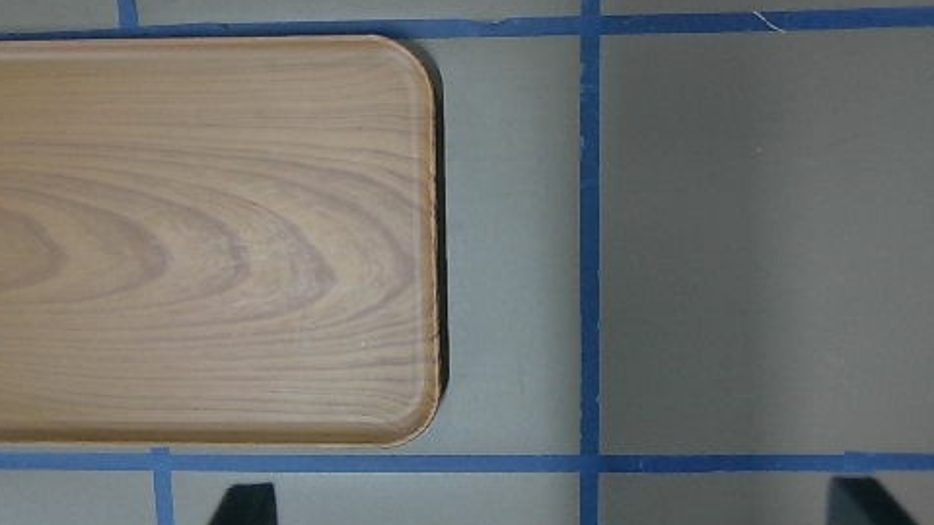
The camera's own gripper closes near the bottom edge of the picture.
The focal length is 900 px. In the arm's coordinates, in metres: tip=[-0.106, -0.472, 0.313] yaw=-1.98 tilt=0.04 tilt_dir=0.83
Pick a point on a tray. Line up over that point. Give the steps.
Tray: pixel (160, 236)
Where the gripper would land: (528, 227)
Gap right in the image ≈ -0.200 m
Gap up in the image ≈ -0.001 m
Image right, in the arm's axes = (cos(yaw), sin(yaw)) = (cos(-1.98), sin(-1.98)) = (-0.398, -0.917)
Image up, in the arm's axes = (-sin(yaw), cos(yaw)) = (0.917, -0.398)
Move = gap right * image right + gap up * image up = -0.200 * (-0.398, -0.917) + (-0.001) * (0.917, -0.398) = (0.079, 0.184) m
Goal = tip + move = (-0.106, -0.472) + (0.079, 0.184) = (-0.027, -0.288) m
Distance to move = sqrt(0.079^2 + 0.184^2) = 0.200 m
Lined up already (within 0.02 m)? 0.200 >= 0.02, so no
